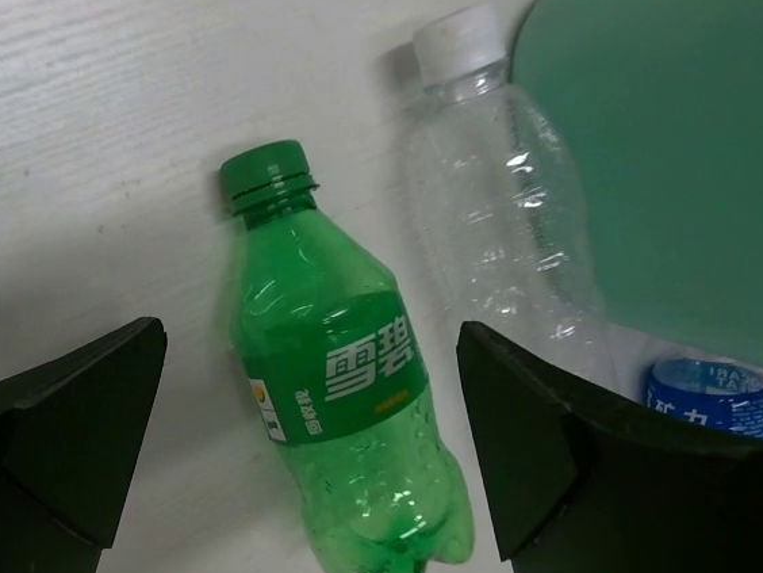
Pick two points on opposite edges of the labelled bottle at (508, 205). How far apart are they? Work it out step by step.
Real size ≈ 6.3 cm
Endpoints: (421, 222), (581, 192)
Apparent size = √((581 - 421)² + (222 - 192)²) = 163 px
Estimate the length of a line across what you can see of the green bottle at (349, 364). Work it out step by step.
Real size ≈ 5.5 cm
Endpoints: (256, 397), (416, 342)
Apparent size = √((416 - 256)² + (397 - 342)²) = 169 px
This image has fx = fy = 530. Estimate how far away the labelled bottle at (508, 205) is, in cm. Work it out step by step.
Distance from the camera = focal length · real size / apparent size = 530 · 6.3 / 163 = 20.5 cm
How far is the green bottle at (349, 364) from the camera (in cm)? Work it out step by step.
Distance from the camera = focal length · real size / apparent size = 530 · 5.5 / 169 = 17.2 cm
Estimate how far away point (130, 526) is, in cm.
19.2
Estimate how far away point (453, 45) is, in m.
0.18
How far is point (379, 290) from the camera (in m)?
0.17
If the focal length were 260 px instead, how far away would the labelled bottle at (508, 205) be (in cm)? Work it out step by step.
Distance from the camera = focal length · real size / apparent size = 260 · 6.3 / 163 = 10.0 cm
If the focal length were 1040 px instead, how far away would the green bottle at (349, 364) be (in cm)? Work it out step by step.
Distance from the camera = focal length · real size / apparent size = 1040 · 5.5 / 169 = 33.8 cm
